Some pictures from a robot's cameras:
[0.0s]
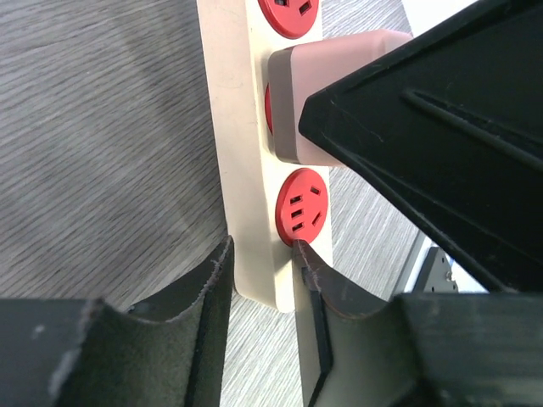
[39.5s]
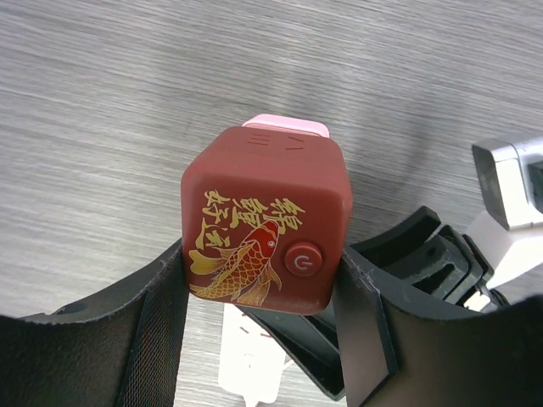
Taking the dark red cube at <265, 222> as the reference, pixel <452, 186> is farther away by 15.5 centimetres.
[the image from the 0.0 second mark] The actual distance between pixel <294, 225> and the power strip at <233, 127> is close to 4.9 centimetres.
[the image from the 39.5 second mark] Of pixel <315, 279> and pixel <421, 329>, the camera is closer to pixel <421, 329>.
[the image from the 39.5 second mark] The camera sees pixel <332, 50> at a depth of 23.6 centimetres.
